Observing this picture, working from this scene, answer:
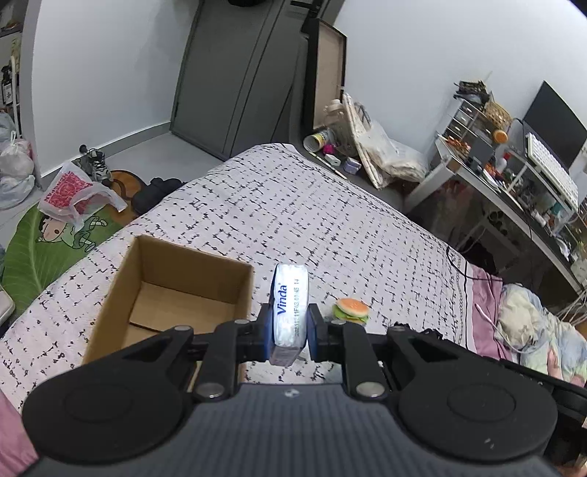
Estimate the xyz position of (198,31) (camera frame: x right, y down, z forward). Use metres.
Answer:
(-0.512, -1.184, 1.104)

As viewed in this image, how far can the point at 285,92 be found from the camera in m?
1.160

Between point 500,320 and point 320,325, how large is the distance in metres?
0.722

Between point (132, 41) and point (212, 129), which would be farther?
point (212, 129)

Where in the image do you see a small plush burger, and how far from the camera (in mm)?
[352,310], 374 mm

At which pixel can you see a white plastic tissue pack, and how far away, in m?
(289,308), 0.140 m

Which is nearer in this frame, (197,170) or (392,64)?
(392,64)

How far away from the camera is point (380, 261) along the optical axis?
1.844 feet

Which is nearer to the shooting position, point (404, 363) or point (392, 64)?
point (404, 363)

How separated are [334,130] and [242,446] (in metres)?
1.029

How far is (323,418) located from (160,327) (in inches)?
12.88

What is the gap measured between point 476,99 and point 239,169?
915 millimetres

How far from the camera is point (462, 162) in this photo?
2.061 feet

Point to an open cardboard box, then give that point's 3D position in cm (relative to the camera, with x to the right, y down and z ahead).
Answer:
(176, 289), at (-16.2, 6.3, 35.9)

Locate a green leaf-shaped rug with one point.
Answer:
[48,250]

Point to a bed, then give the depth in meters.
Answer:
(293, 205), 0.598 meters

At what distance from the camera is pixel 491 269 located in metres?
1.023

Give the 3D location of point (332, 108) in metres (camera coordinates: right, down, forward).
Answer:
(0.153, -0.496, 0.898)

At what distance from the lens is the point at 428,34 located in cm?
75.4

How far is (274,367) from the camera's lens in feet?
1.122

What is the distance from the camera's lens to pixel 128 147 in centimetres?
127.2

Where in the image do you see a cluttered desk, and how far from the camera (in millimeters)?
[514,172], 775 millimeters

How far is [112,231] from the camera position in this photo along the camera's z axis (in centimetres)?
89.2
